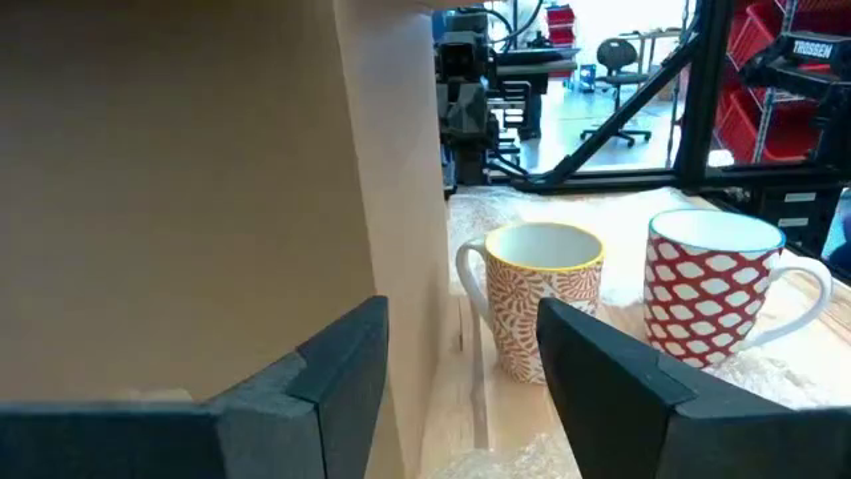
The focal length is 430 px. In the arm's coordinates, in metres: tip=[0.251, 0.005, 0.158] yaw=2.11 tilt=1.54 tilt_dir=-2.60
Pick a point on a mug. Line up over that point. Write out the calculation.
Mug: at (541, 257)
Going straight down, the gripper lands: below the picture
Offset right in the picture ≈ 0.062 m
Offset up in the picture ≈ 0.184 m
Picture right, in the arm's axes = (cos(yaw), sin(yaw)) = (cos(2.11), sin(2.11)) = (-0.513, 0.858)
Picture up, in the arm's axes = (-sin(yaw), cos(yaw)) = (-0.858, -0.513)
Move = offset right × picture right + offset up × picture up = 0.062 × (-0.513, 0.858) + 0.184 × (-0.858, -0.513) = (-0.190, -0.041) m
New position = tip + move = (0.251, 0.005) + (-0.190, -0.041) = (0.061, -0.036) m
Length of the move = √((-0.190)² + (-0.041)²) = 0.194 m
Already lined up (within 0.02 m)? 0.194 ≥ 0.02, so no
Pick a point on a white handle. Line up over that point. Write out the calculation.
White handle: at (474, 245)
Going straight down, the gripper lands: below the picture
Offset right in the picture ≈ 0.015 m
Offset up in the picture ≈ 0.176 m
Picture right, in the arm's axes = (cos(yaw), sin(yaw)) = (cos(2.11), sin(2.11)) = (-0.513, 0.858)
Picture up, in the arm's axes = (-sin(yaw), cos(yaw)) = (-0.858, -0.513)
Move = offset right × picture right + offset up × picture up = 0.015 × (-0.513, 0.858) + 0.176 × (-0.858, -0.513) = (-0.159, -0.077) m
New position = tip + move = (0.251, 0.005) + (-0.159, -0.077) = (0.092, -0.072) m
Length of the move = √((-0.159)² + (-0.077)²) = 0.177 m
Already lined up (within 0.02 m)? 0.177 ≥ 0.02, so no
